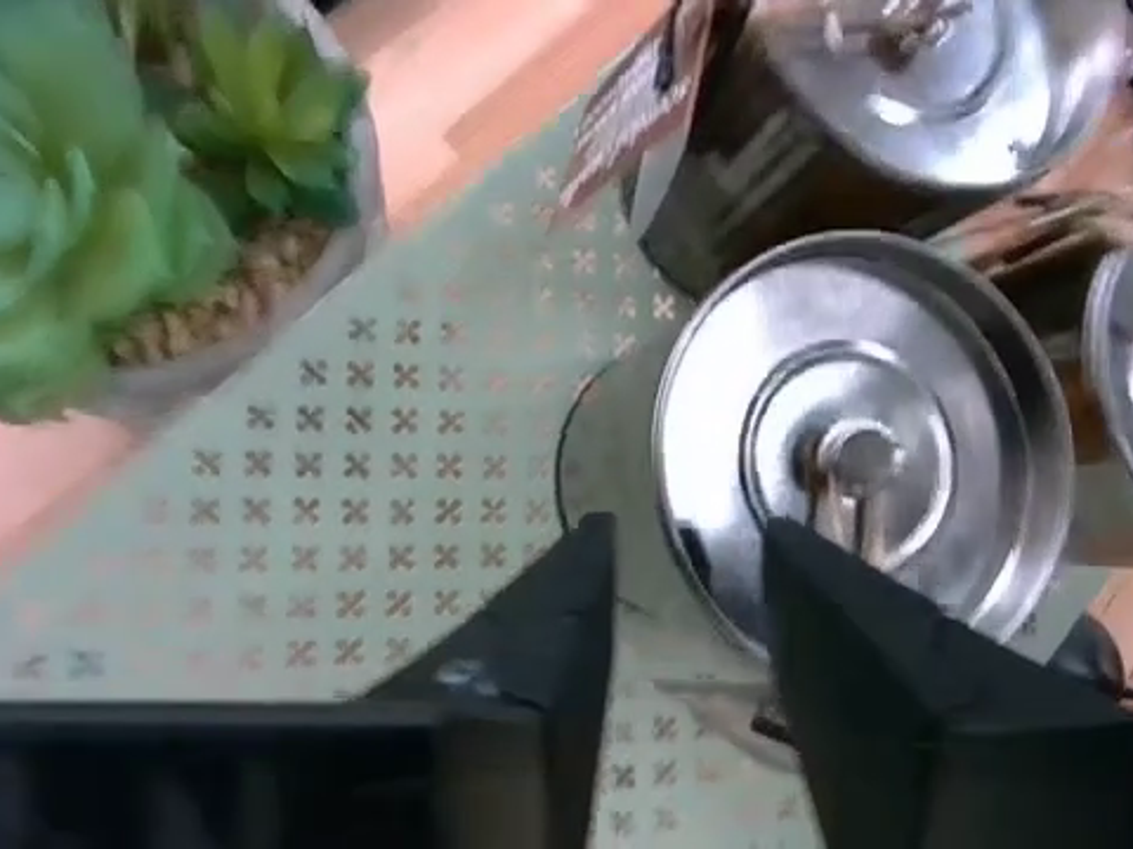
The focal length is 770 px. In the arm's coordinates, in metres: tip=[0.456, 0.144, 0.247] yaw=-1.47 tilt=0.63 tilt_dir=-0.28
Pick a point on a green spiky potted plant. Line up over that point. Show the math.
Green spiky potted plant: at (76, 189)
Where the gripper would land: (687, 565)
Error right in the image ~ -0.112 m
Error up in the image ~ 0.081 m
Image right, in the arm's axes = (cos(yaw), sin(yaw)) = (cos(-1.47), sin(-1.47)) = (0.101, -0.995)
Image up, in the arm's axes = (-sin(yaw), cos(yaw)) = (0.995, 0.101)
Move = error right * image right + error up * image up = -0.112 * (0.101, -0.995) + 0.081 * (0.995, 0.101) = (0.069, 0.120) m
New position = tip + move = (0.456, 0.144) + (0.069, 0.120) = (0.525, 0.264) m
Distance to move = sqrt(0.069**2 + 0.120**2) = 0.138 m
Already lined up (within 0.02 m)? 0.138 >= 0.02, so no
